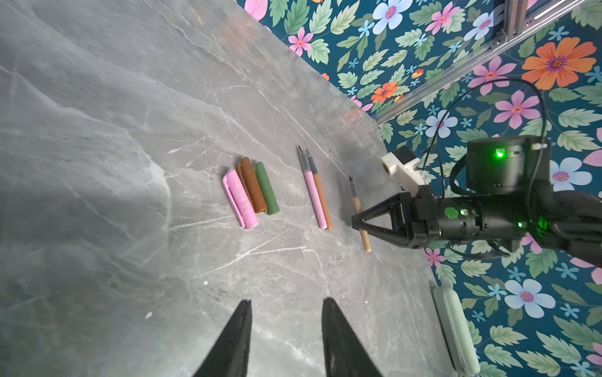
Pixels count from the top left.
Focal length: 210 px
[request] I'd like the distance from the camera to the tan pen at (356, 202).
A) 37 centimeters
B) 18 centimeters
[reply] A
[request] How far would I have to move to get from the point at (255, 315) to the tan pen at (356, 202) in a straight line?
A) 17 centimeters
B) 11 centimeters
C) 37 centimeters
D) 25 centimeters
[reply] D
[request] I want to know how far the point at (373, 82) is from the point at (488, 17).
A) 29 centimeters
B) 51 centimeters
C) 17 centimeters
[reply] A
[request] Give me the range from the camera to the point at (373, 82).
A) 449 centimeters
B) 66 centimeters
C) 236 centimeters
D) 124 centimeters
[reply] B
[request] I want to know how far the point at (363, 119) is from the camera.
A) 44 centimeters
B) 66 centimeters
[reply] B
[request] What's nearer the camera in this picture, the point at (282, 243) or the point at (488, 17)?
A) the point at (488, 17)
B) the point at (282, 243)
[reply] B
